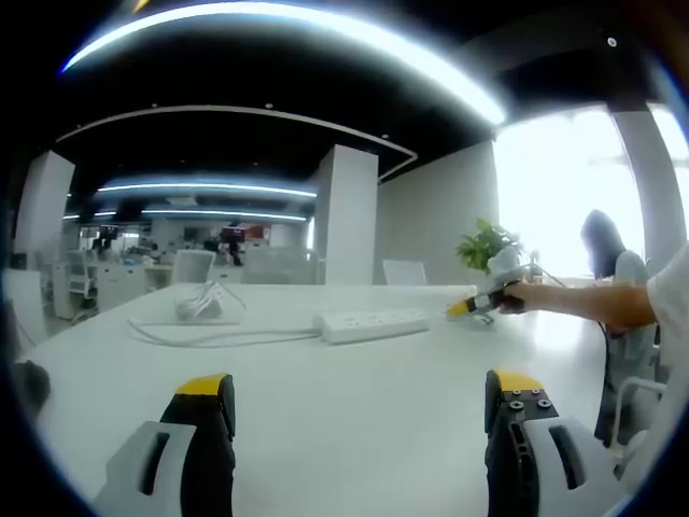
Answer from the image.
Input: Compare the depth of point x=528, y=139 and point x=368, y=256. Which is farther?
Output: Point x=368, y=256.
Input: Point x=429, y=98 or point x=252, y=411, which one's closer?
Output: Point x=252, y=411.
Input: Estimate how far point x=252, y=411 lies from point x=340, y=263 in the physical scene.
Output: 2.70 meters.
Input: Quick check: how far is point x=528, y=139 from point x=525, y=347?
Output: 2.15 meters.
